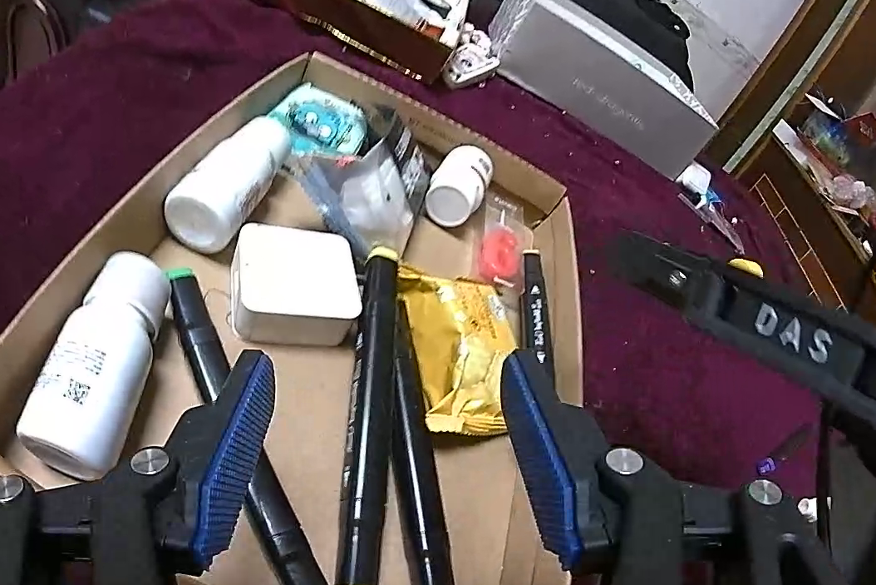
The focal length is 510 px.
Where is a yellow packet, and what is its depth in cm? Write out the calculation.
Position in the image: (456, 318)
Edge pixels: (449, 279), (481, 435)
Apparent size = sqrt((481 - 449)**2 + (435 - 279)**2) = 159 px
Real size ~ 6.9 cm
Distance = focal length * real size / apparent size = 510 * 6.9 / 159 = 22.1 cm
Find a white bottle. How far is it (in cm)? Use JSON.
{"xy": [82, 400], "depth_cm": 12.3}
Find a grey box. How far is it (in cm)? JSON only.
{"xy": [553, 47], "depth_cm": 51.2}
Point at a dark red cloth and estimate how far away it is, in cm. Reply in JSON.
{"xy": [115, 104], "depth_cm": 25.4}
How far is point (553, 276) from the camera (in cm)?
29.3
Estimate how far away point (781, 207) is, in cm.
113.7
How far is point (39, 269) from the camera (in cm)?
17.3
